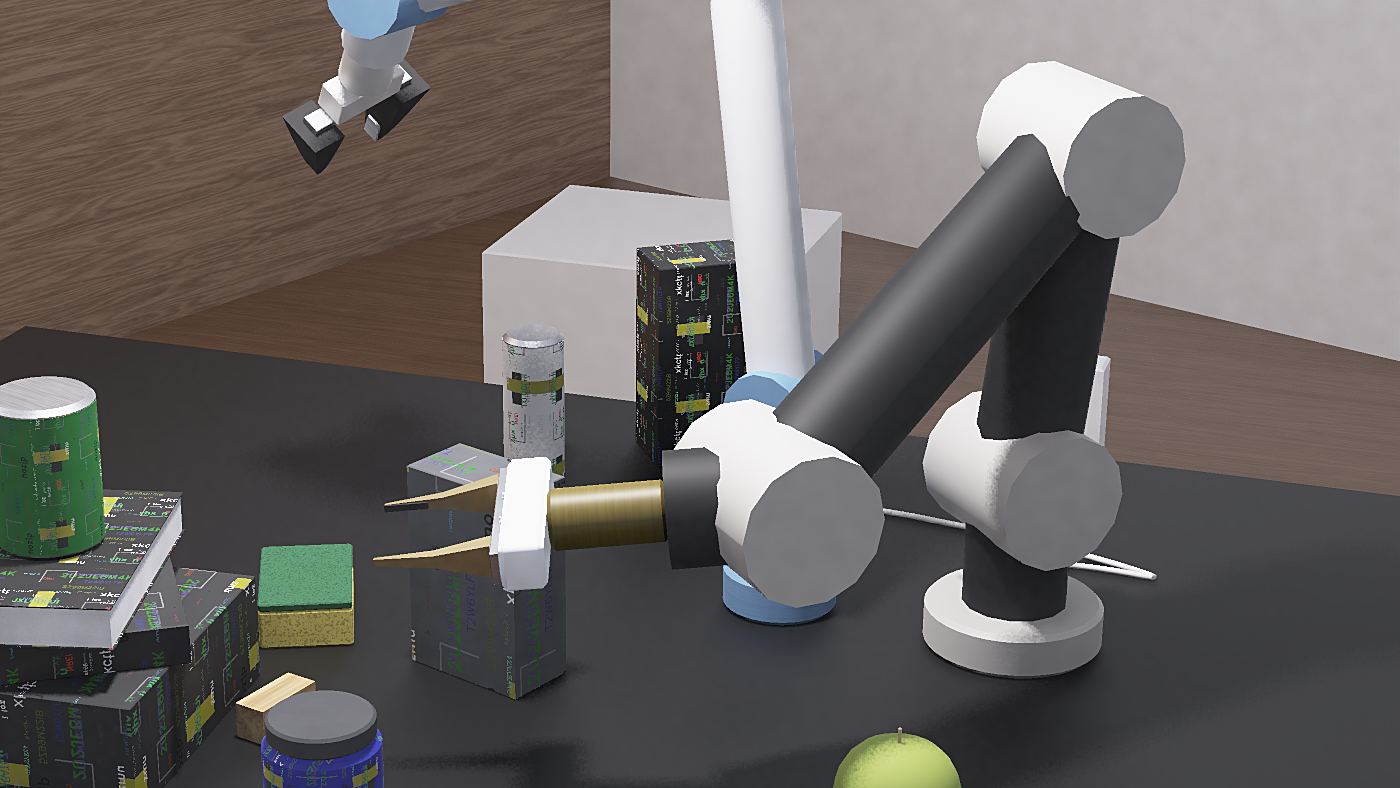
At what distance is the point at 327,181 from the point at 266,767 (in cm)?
361.0

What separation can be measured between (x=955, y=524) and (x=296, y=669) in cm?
58.5

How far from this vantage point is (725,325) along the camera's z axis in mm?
2323

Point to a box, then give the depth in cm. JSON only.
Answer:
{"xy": [473, 608], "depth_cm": 193.2}

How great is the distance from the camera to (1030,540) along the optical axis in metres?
1.937

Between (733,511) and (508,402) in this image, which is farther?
(508,402)

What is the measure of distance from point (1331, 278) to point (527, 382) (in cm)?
292.4

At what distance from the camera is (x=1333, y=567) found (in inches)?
85.41

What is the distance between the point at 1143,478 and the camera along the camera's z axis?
2.343 m

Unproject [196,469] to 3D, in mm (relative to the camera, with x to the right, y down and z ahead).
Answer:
(-443, 66, 2336)

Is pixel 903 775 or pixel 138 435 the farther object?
pixel 138 435

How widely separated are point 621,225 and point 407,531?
94.41 inches

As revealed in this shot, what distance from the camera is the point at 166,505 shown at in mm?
1904

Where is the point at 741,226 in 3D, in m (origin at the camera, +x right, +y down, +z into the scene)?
(0.031, -0.125, 1.975)

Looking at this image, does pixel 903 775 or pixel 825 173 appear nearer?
pixel 903 775

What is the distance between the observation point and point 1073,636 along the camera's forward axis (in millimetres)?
1972

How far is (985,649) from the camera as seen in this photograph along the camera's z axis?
1968 millimetres

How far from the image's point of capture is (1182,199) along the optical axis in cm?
502.6
